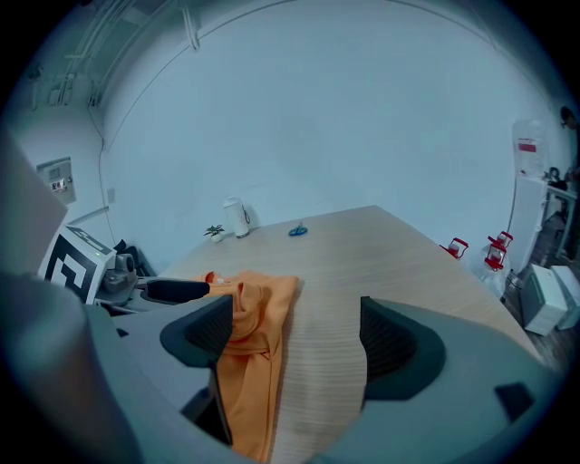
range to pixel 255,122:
21.2 in
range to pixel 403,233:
12.7 in
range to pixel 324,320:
7.1 in
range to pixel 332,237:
16.4 in
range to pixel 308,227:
21.8 in
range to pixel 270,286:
10.0 in
